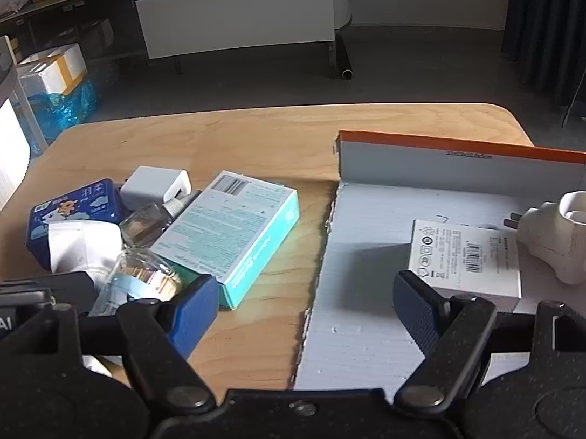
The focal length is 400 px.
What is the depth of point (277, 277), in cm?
26.1
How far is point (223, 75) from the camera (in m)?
1.34
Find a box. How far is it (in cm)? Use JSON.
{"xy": [235, 225], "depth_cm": 26.0}
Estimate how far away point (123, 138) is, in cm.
41.6
